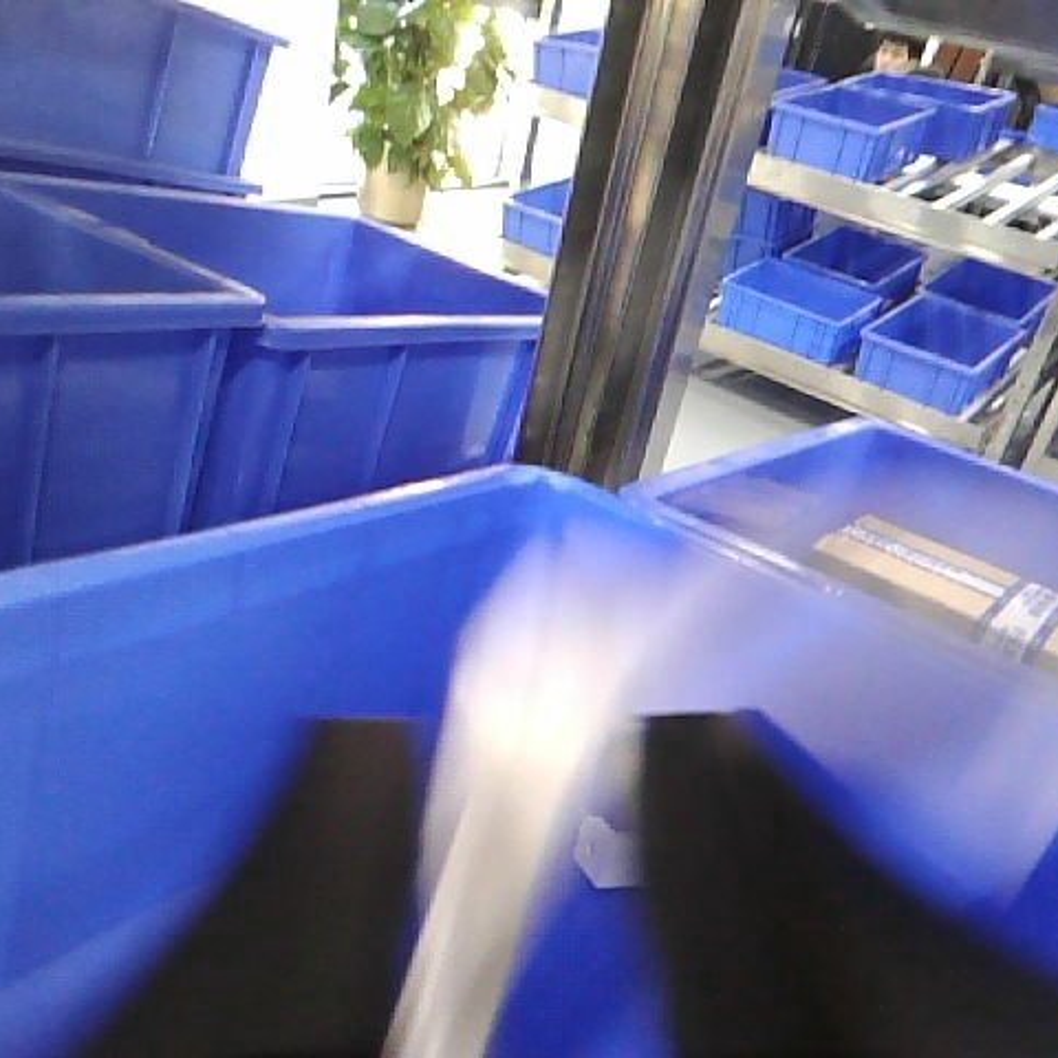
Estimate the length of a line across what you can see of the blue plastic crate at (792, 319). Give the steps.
Physical size ~ 18.6 cm
Edge pixels: (782, 346), (811, 272)
Size in pixels = sqrt((811 - 782)**2 + (346 - 272)**2) = 79 px
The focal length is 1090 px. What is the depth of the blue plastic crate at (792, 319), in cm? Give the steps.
Distance = focal length * physical size / size in pixels = 1090 * 18.6 / 79 = 256.6 cm
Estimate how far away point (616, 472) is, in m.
0.750
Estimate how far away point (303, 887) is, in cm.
8.1
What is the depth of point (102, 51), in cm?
90.7
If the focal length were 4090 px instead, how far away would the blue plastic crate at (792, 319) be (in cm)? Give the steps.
Distance = focal length * physical size / size in pixels = 4090 * 18.6 / 79 = 963.0 cm
